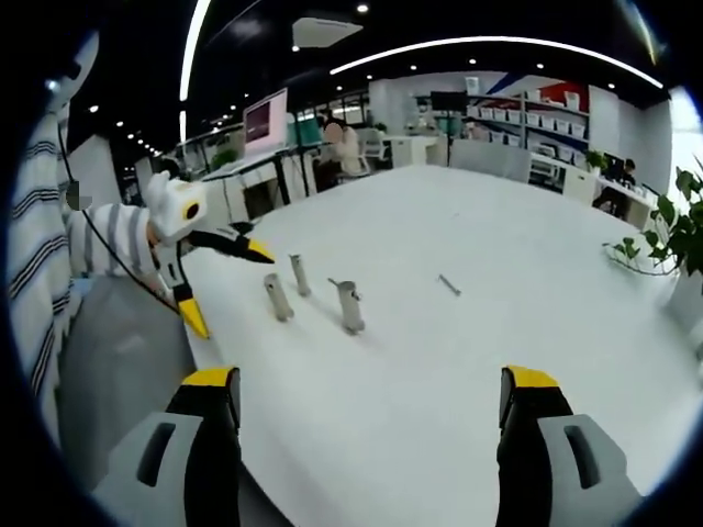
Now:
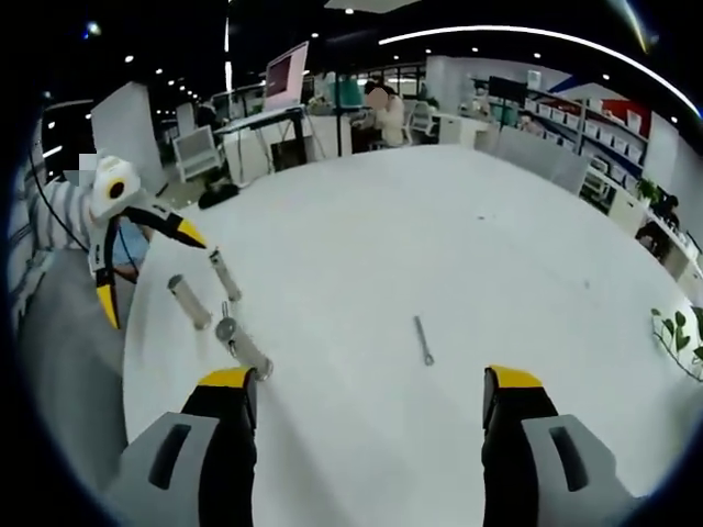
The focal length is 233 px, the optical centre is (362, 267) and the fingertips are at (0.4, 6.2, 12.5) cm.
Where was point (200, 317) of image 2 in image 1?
[285, 310]
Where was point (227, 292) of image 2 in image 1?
[300, 290]
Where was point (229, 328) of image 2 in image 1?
[347, 287]
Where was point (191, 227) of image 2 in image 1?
[260, 246]
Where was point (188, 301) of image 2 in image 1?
[279, 295]
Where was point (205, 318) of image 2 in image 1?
[288, 312]
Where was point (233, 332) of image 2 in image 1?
[352, 288]
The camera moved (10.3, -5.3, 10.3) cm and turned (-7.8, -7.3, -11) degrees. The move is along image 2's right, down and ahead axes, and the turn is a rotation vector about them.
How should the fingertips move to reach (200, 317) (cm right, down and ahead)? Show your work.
In image 1: (285, 310)
Lens distortion: too large to triangulate
Estimated depth ≈ 19.6 cm
Right of the camera ≈ -16.9 cm
Down from the camera ≈ 5.2 cm
From the fingertips = (right, down, depth) - fingertips = (-16.9, 5.2, 19.6) - (0.4, 6.2, 12.5) = (-17.3, -1.0, 7.1) cm
Is that point where the fingertips would close? no
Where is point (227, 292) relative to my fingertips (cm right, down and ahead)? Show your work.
In image 1: (300, 290)
Lens distortion: too large to triangulate
Estimated depth ≈ 22.6 cm
Right of the camera ≈ -14.9 cm
Down from the camera ≈ 2.8 cm
From the fingertips = (right, down, depth) - fingertips = (-14.9, 2.8, 22.6) - (0.4, 6.2, 12.5) = (-15.3, -3.4, 10.1) cm
Is that point where the fingertips would close? no
